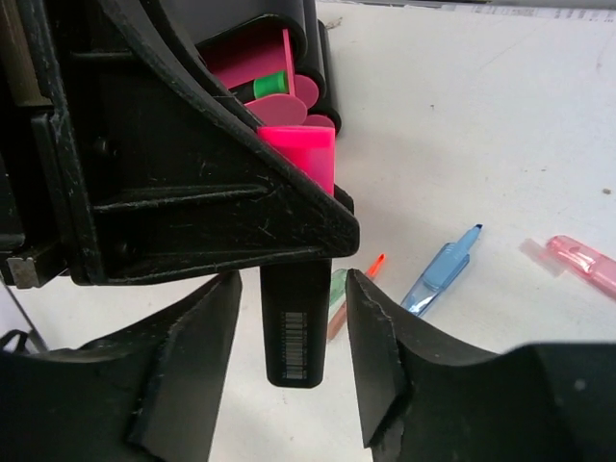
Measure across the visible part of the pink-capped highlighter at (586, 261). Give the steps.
Real size ≈ 2.4 cm
Edges: (579, 273), (594, 250)
Size in the image = sqrt((594 - 579)^2 + (273 - 250)^2) = 27 px
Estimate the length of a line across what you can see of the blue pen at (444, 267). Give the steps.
Real size ≈ 2.6 cm
Edges: (434, 258), (456, 277)
Size in the image = sqrt((456 - 434)^2 + (277 - 258)^2) = 29 px
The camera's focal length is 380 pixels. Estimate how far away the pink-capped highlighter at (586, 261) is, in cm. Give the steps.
Distance = focal length * real size / size in the image = 380 * 2.4 / 27 = 33.8 cm
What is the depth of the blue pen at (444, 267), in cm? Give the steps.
Distance = focal length * real size / size in the image = 380 * 2.6 / 29 = 34.1 cm
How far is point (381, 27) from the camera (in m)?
0.566
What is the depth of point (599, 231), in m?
0.329
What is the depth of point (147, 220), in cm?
11.6
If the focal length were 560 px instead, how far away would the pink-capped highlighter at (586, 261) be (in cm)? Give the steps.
Distance = focal length * real size / size in the image = 560 * 2.4 / 27 = 49.8 cm
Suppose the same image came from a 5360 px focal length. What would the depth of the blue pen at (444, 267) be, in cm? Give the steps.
Distance = focal length * real size / size in the image = 5360 * 2.6 / 29 = 480.6 cm
